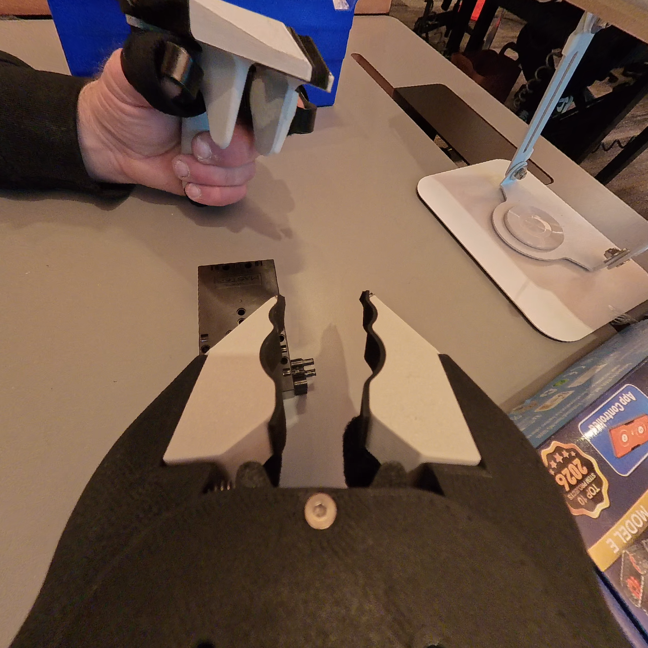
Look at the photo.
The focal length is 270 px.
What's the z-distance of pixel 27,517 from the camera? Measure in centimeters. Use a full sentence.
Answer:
From the viewpoint of this photo, pixel 27,517 is 14.7 centimeters away.
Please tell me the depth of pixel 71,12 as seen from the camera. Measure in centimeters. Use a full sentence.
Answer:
Pixel 71,12 is at a depth of 22.3 centimeters.
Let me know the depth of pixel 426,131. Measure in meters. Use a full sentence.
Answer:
Seen from the camera, pixel 426,131 lies at a depth of 0.390 meters.
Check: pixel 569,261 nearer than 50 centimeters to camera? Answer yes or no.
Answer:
Yes.
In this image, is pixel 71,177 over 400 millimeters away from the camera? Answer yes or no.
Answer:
No.
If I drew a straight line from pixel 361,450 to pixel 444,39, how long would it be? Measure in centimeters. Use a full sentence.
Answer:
The actual distance between pixel 361,450 and pixel 444,39 is close to 338.0 centimeters.
